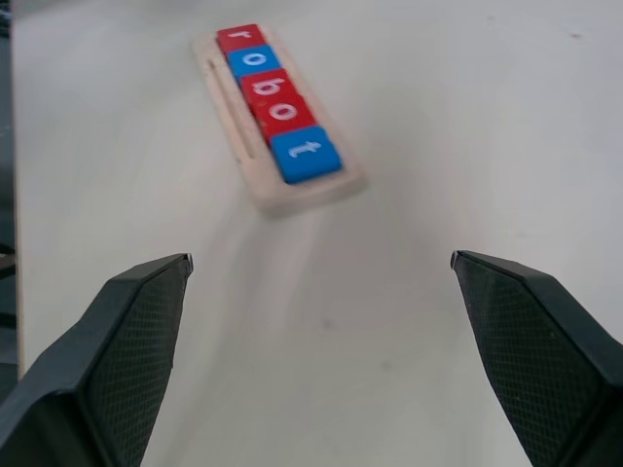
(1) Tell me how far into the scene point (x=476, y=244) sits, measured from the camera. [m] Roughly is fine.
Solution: 0.18 meters
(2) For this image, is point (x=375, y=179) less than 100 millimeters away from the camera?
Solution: nope
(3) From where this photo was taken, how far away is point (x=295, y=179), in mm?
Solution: 198 millimeters
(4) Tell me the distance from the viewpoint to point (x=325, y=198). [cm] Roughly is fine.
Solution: 20 centimeters
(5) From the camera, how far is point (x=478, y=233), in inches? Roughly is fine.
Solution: 7 inches
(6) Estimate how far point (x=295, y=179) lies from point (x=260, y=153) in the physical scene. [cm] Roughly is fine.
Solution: 3 centimeters
